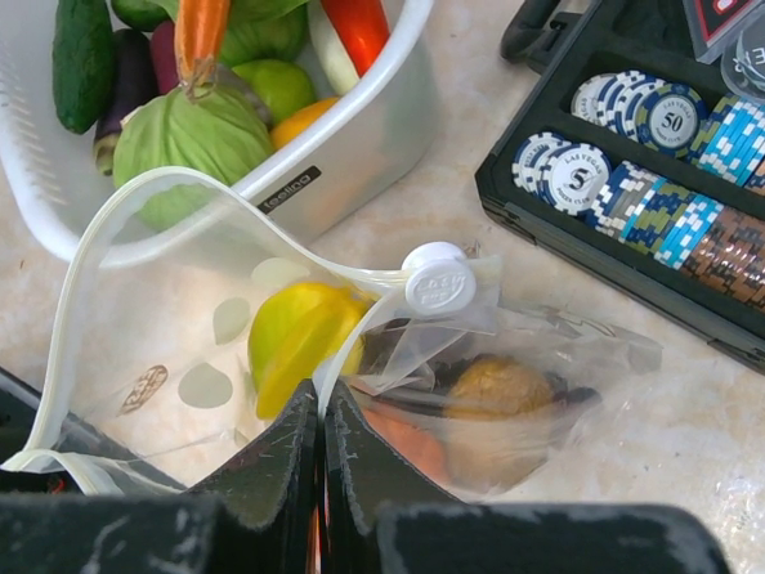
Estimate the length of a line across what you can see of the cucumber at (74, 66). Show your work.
Physical span ≈ 4.4 cm
Edge pixels: (53, 66), (113, 66)
Apparent span = 113 − 53 = 60 px
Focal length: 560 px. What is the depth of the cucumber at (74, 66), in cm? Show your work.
Depth = focal length × physical span ÷ apparent span = 560 × 4.4 ÷ 60 = 41.1 cm
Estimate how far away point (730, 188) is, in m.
0.281
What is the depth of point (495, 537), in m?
0.032
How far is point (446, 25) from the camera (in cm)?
41.8
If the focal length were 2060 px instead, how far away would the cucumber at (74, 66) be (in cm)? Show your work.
Depth = focal length × physical span ÷ apparent span = 2060 × 4.4 ÷ 60 = 151.1 cm
